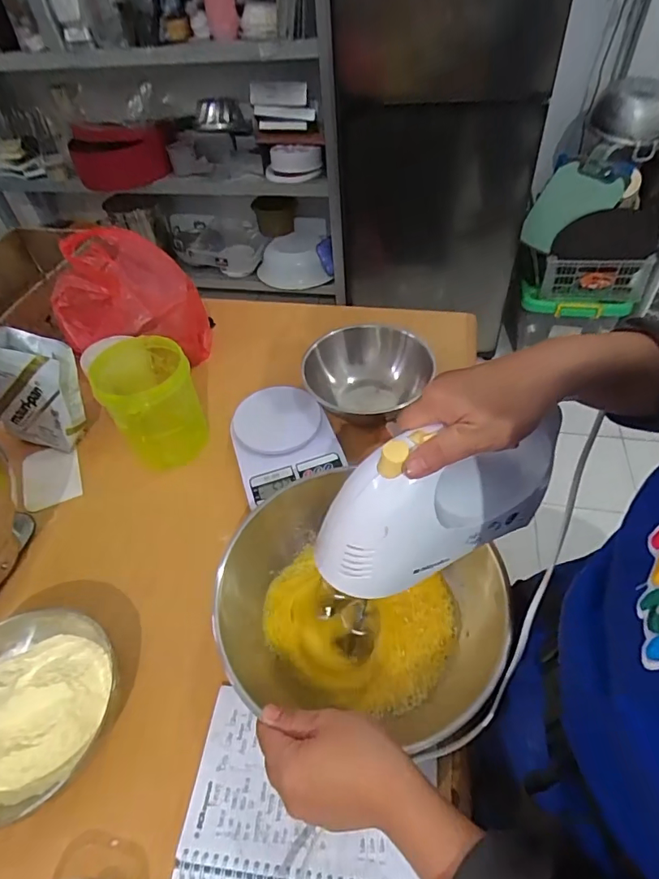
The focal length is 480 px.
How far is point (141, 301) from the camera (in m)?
0.733
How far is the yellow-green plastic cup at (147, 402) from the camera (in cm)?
65.4
